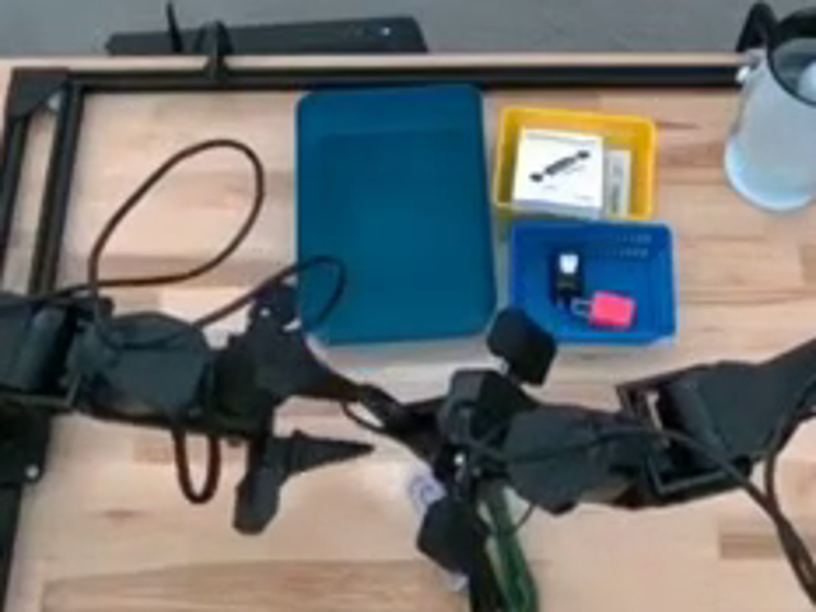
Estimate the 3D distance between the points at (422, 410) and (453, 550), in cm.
11.6
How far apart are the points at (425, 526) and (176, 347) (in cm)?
20.4
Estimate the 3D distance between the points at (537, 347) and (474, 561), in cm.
16.1
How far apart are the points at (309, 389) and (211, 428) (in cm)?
9.4
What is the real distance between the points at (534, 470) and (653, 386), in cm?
11.1
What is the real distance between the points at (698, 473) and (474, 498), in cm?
16.2
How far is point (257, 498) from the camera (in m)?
0.761
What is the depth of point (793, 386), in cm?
69.4
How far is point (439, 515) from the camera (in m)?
0.752
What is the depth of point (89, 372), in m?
0.745
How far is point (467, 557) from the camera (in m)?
0.764
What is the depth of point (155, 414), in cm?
78.2
